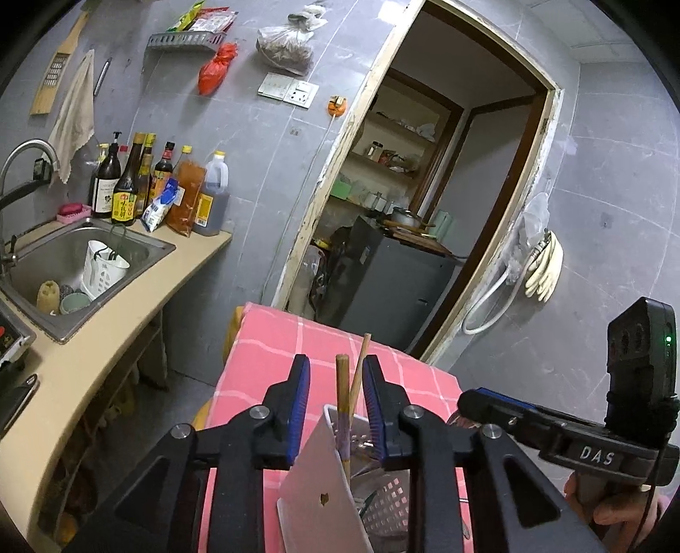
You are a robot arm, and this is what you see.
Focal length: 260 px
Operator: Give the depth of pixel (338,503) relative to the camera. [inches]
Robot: 4.5 inches
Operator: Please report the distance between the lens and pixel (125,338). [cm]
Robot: 28.8 centimetres
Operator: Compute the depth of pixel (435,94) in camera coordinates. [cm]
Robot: 152.2 centimetres
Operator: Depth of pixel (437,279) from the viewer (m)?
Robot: 1.348 metres
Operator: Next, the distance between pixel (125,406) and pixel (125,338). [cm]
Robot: 77.3 centimetres
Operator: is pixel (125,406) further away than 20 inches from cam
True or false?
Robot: true
